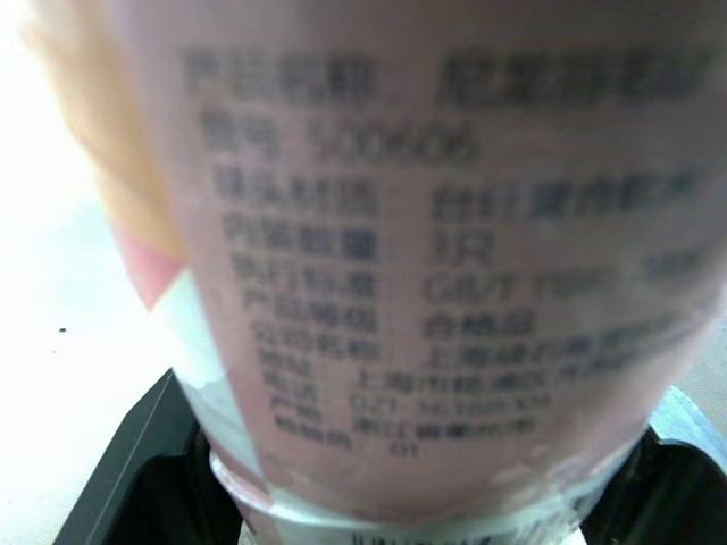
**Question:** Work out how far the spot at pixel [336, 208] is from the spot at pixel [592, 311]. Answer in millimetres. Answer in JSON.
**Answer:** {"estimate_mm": 28}

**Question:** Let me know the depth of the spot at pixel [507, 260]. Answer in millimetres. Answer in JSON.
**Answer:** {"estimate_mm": 42}

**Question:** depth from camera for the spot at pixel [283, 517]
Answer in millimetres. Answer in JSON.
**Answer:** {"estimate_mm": 57}

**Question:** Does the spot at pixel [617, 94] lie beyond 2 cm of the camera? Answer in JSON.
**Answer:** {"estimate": true}

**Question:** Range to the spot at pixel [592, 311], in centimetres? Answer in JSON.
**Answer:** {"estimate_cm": 4.5}

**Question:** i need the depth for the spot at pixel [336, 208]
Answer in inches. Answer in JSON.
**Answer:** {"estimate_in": 1.6}

